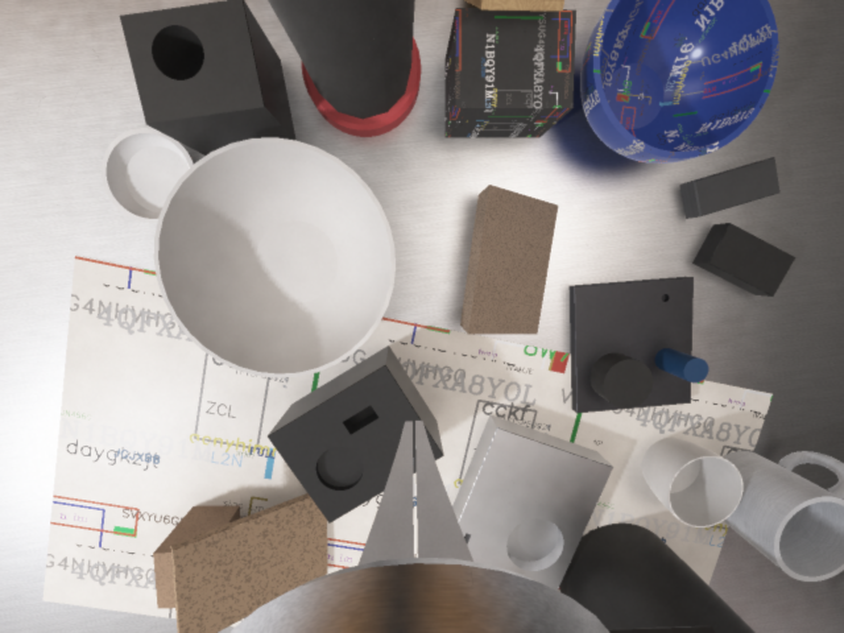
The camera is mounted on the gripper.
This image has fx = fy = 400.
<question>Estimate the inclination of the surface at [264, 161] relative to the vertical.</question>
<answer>roughly 26 degrees</answer>
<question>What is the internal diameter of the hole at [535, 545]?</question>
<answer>roughly 5 centimetres</answer>
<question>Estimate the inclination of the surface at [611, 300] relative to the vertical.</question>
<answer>roughly 90 degrees</answer>
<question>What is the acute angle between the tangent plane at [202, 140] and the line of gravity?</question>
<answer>roughly 0 degrees</answer>
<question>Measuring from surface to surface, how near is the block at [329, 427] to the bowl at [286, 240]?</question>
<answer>roughly 2 centimetres</answer>
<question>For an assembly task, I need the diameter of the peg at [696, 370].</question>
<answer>roughly 2 centimetres</answer>
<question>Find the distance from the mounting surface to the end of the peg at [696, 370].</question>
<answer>roughly 4 centimetres</answer>
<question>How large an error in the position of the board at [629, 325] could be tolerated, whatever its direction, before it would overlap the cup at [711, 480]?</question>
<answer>roughly 3 centimetres</answer>
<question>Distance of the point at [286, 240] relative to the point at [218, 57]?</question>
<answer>roughly 13 centimetres</answer>
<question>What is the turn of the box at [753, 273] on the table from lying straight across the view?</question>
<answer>roughly 25 degrees</answer>
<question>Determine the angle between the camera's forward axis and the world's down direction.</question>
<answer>roughly 9 degrees</answer>
